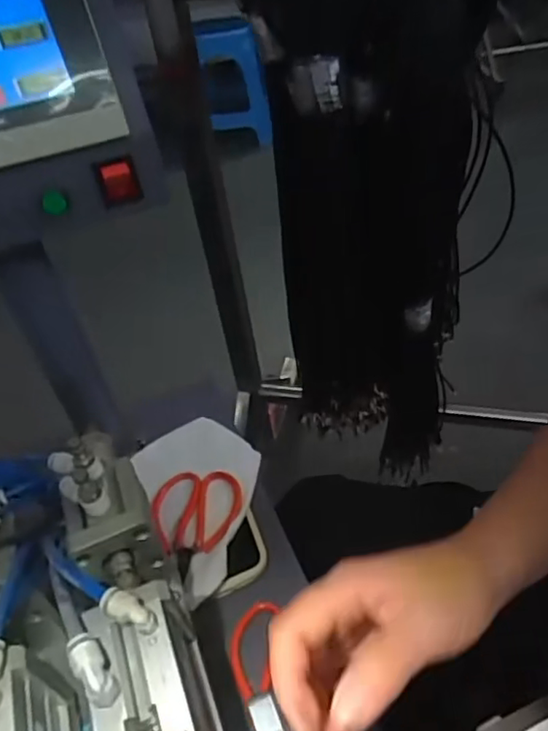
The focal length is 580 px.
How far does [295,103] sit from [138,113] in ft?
0.96

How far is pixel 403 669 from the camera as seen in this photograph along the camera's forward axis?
238 mm

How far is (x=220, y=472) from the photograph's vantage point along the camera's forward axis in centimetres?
53.7

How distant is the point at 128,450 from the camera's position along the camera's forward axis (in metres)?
0.59

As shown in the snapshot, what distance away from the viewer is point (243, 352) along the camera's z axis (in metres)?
1.36

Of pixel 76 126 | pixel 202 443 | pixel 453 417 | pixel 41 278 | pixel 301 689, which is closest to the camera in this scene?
pixel 301 689

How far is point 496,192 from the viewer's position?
1.70 metres

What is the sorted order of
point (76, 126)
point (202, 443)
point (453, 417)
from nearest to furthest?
point (76, 126) → point (202, 443) → point (453, 417)

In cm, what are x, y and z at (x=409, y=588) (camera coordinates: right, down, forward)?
(6.1, 9.9, 25.9)

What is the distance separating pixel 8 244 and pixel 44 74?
118 millimetres

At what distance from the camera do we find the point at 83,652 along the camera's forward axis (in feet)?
0.88

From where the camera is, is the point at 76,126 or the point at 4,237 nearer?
the point at 76,126

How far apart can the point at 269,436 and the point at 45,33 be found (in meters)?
1.03

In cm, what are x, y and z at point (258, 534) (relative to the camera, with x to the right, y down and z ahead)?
(-1.1, 14.1, 50.0)

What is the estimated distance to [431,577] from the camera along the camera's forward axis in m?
0.26

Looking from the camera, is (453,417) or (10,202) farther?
(453,417)

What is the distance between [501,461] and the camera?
1355 millimetres

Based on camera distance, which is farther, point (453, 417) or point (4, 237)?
point (453, 417)

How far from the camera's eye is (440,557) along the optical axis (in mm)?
277

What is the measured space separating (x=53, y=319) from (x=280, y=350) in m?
1.69

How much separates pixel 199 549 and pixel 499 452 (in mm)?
1047

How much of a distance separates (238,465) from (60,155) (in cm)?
30.4

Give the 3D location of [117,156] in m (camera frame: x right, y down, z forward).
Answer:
(-0.099, -0.135, 0.379)
